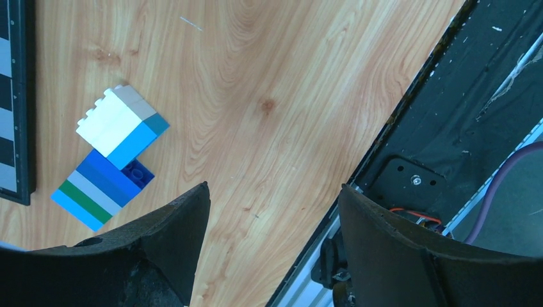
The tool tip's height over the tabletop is 15 centimetres.
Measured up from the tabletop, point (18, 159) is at 2 centimetres.
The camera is 28 centimetres above the tabletop.
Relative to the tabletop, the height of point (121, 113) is 3 centimetres.
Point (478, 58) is 0 centimetres above the tabletop.
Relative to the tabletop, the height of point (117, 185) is 3 centimetres.
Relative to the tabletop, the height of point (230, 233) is 0 centimetres.
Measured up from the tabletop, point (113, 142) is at 3 centimetres.
